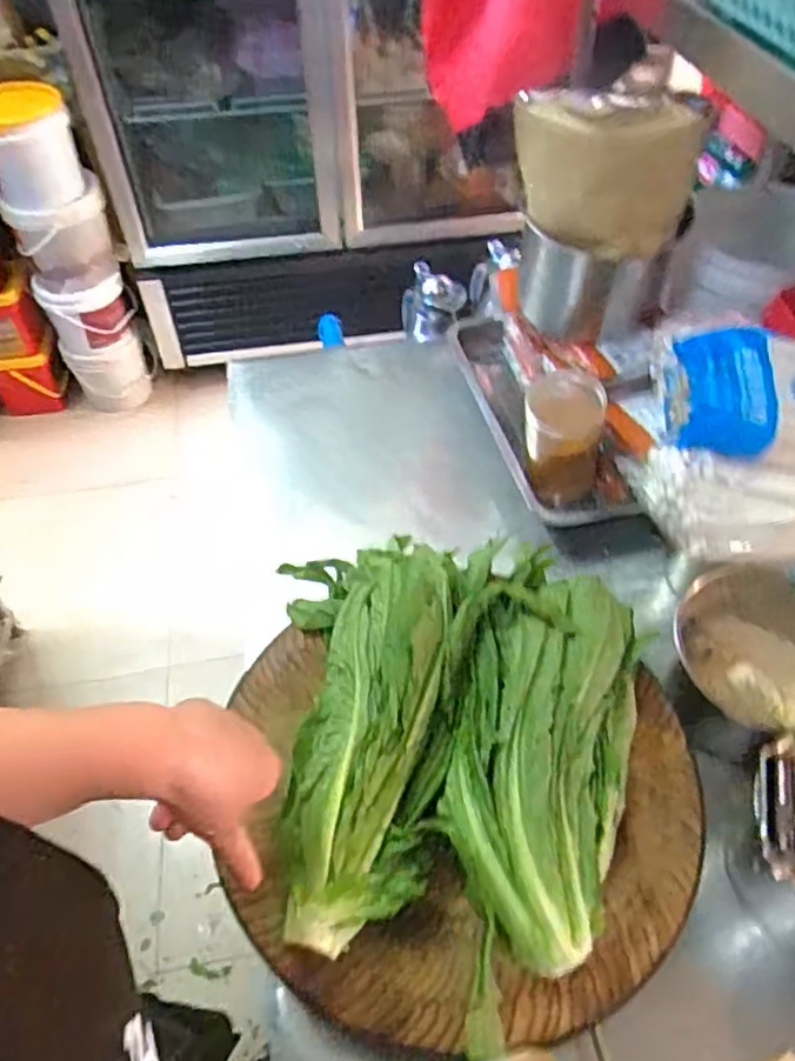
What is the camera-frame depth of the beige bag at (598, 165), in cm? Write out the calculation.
Opposite edges: (513, 127), (707, 127)
Actual span parallel to the image plane ≈ 19.7 cm
Span in pixels = 707 - 513 = 194 px
Focal length ≈ 730 px
Distance from the camera = focal length · actual span / span in pixels = 730 · 19.7 / 194 = 74.1 cm
